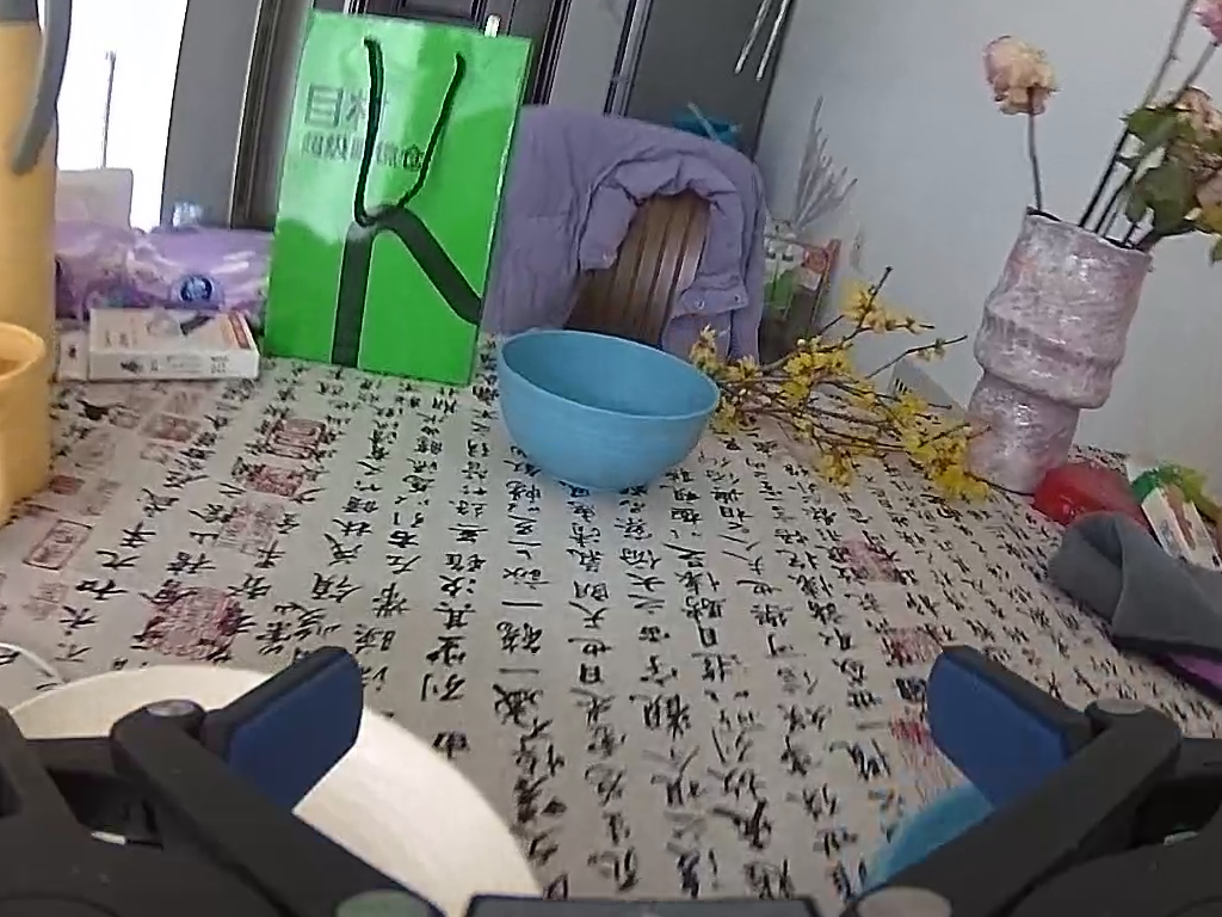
Question: Would the green bag at pixel (382, 251) be on the right or left hand side of a person looking over the camera's shoulder?
Options: left | right
Answer: left

Question: Which side edge, left or right, would the vase leave the frame through if it took the shortest horizontal path out?
Options: left | right
Answer: right

Question: To reach the green bag at pixel (382, 251) from the image centre, should the gripper move away from or towards the image's left edge?
Options: towards | away from
Answer: towards

